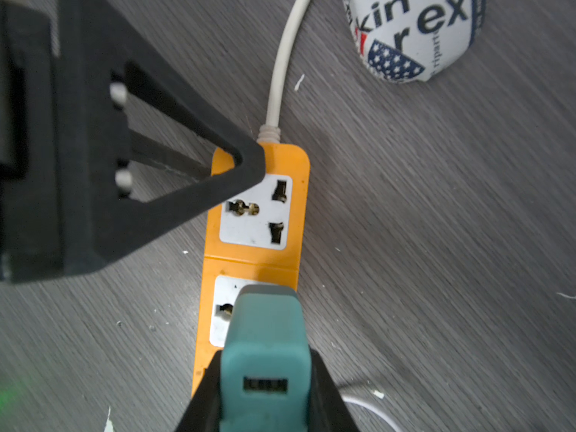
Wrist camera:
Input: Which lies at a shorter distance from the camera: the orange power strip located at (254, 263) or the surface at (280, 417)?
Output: The surface at (280, 417).
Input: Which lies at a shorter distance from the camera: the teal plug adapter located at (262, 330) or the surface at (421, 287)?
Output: The teal plug adapter located at (262, 330).
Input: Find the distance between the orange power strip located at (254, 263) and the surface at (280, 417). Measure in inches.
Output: 2.5 inches.
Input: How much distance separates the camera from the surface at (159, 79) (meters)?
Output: 0.073 meters.
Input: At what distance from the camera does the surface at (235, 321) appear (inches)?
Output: 3.3 inches.
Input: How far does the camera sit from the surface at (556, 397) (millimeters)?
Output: 146 millimeters.
